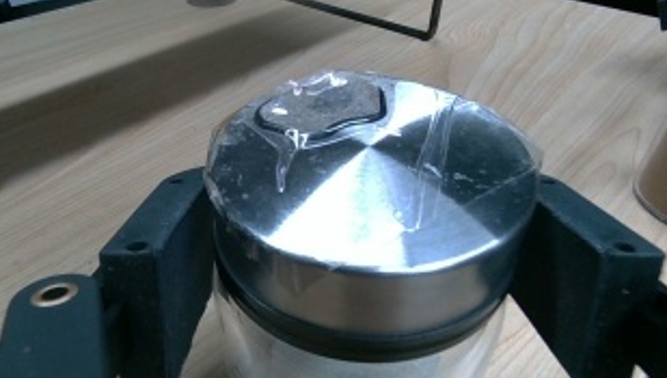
- What's the distance to the spot at (352, 48) from the camera position (inches)? Answer in JSON.
- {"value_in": 11.8}
- Report the depth value at the spot at (35, 180). Report lengths in inches. Answer in JSON.
- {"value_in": 7.3}
- What's the camera's distance to the spot at (57, 374) (inches)? Answer in JSON.
- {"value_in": 2.0}
- Find out if the spot at (115, 76) is farther than 20 inches from the camera
Answer in JSON.
- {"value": false}
- At what distance from the camera does the spot at (106, 65) appear (inches)? Answer in JSON.
- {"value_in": 10.5}
- Camera-to-spot at (415, 18) range (inches)? Answer in JSON.
- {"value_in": 13.6}
